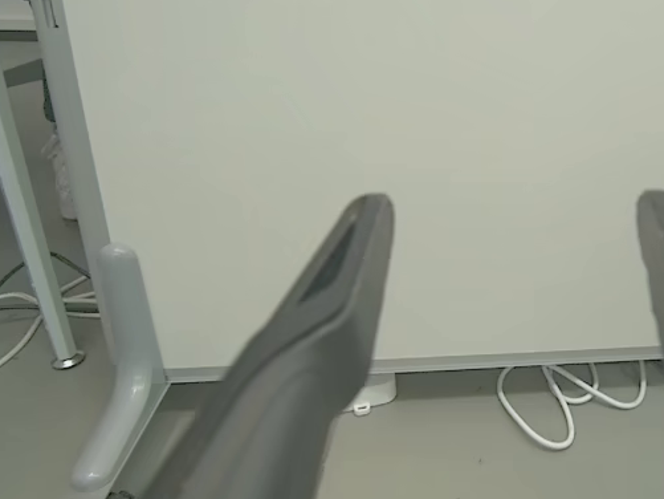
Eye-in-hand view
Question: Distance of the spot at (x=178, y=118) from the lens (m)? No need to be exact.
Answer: 0.73 m

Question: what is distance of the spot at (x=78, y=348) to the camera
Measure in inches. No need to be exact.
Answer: 43 in

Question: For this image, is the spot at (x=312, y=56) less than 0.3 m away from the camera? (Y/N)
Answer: N

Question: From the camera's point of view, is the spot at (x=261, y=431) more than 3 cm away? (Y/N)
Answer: Y

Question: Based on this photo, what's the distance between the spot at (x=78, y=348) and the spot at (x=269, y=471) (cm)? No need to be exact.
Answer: 109 cm

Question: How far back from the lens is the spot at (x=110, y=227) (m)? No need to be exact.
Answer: 0.80 m

